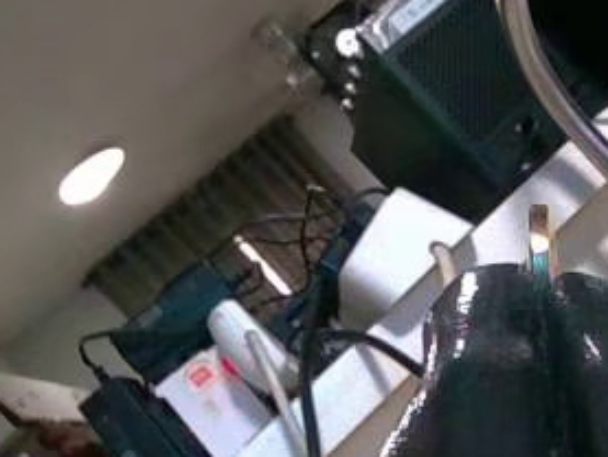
Prompt: What's the distance from my viewpoint to the spot at (391, 258)? Round it.
Response: 52 centimeters

Prompt: From where the camera sits, does the spot at (389, 31) lie nearer than the spot at (527, 359)?
Response: no

Prompt: camera to the spot at (393, 374) distance pls
Round it.
Response: 52 centimeters

Prompt: how far is it the spot at (321, 277) to the spot at (389, 31)
Round it.
Response: 22 centimeters

Prompt: How far away from the viewer does the spot at (203, 365) sit? Round it.
Response: 59 centimeters

Prompt: what depth is the spot at (374, 286) at
Round it.
Response: 52 centimeters

